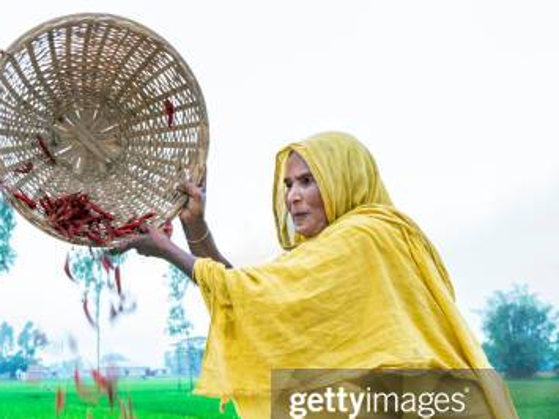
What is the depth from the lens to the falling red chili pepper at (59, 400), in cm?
211.7
